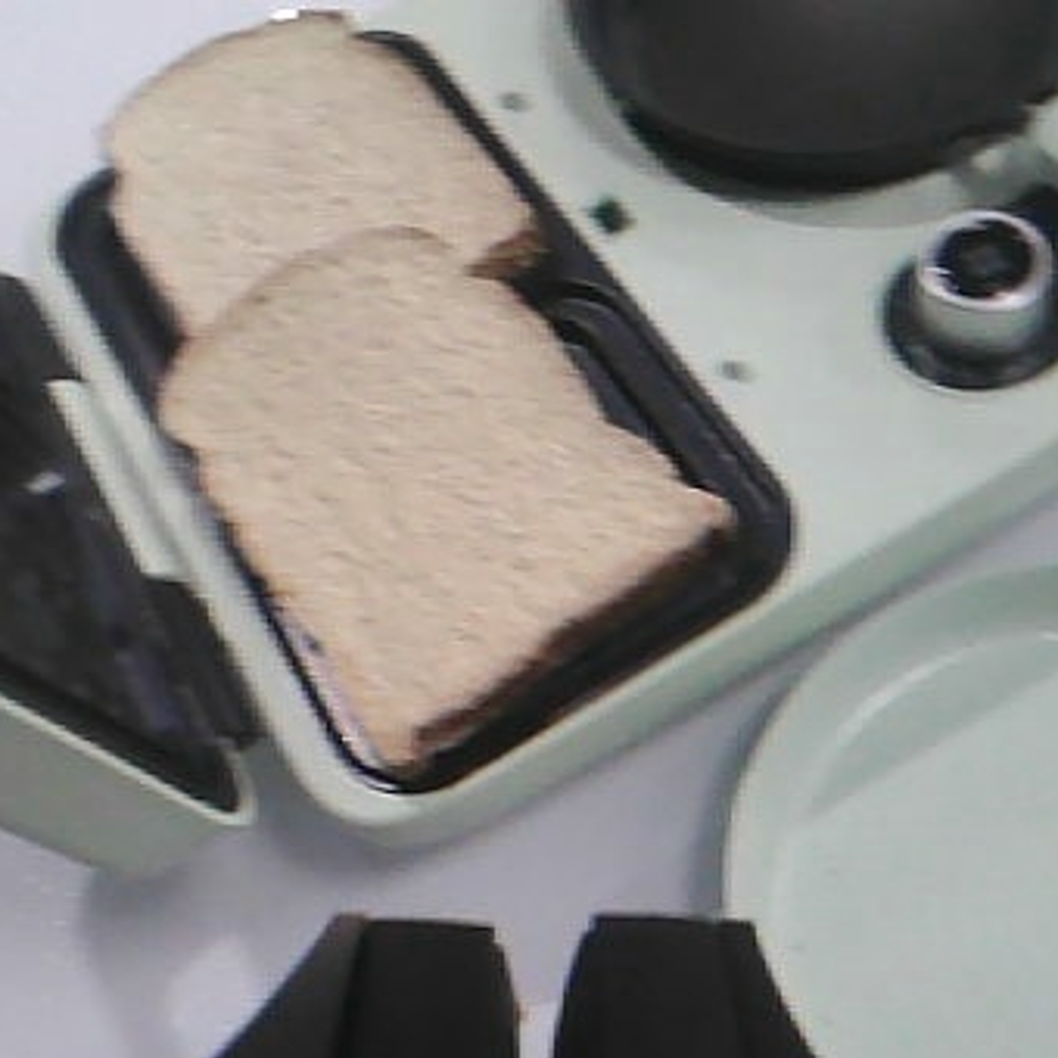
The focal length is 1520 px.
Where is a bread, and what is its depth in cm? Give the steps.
Pixel: (294, 138)
Opposite edges: (114, 201), (461, 129)
Span in the image = sqrt((461 - 114)^2 + (201 - 129)^2) = 354 px
True span: about 11.0 cm
Distance from the camera = focal length * true span / span in the image = 1520 * 11.0 / 354 = 47.2 cm
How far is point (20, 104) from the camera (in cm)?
60.6
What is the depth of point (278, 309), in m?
0.42
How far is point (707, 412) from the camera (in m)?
0.41
